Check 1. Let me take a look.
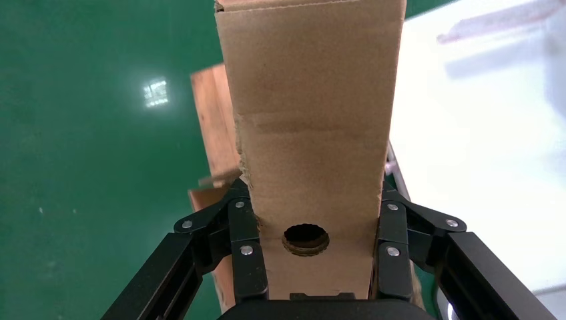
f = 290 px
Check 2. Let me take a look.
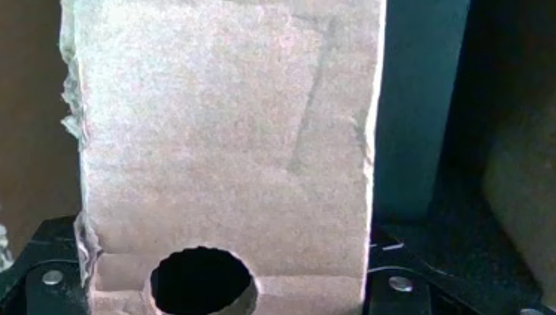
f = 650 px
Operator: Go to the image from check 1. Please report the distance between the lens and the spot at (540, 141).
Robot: 55.6 centimetres
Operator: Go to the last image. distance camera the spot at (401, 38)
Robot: 43.9 centimetres
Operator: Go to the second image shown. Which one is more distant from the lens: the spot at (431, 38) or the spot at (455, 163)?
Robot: the spot at (455, 163)
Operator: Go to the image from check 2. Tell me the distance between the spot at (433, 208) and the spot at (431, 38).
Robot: 11.8 centimetres
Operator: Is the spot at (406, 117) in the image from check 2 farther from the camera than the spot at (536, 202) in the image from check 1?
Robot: no
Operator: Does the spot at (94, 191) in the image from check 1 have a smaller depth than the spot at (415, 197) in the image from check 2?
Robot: no
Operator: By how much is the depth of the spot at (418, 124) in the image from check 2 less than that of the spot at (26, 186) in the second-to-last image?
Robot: 32.5 centimetres
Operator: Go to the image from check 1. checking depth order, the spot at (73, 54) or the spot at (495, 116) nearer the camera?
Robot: the spot at (495, 116)
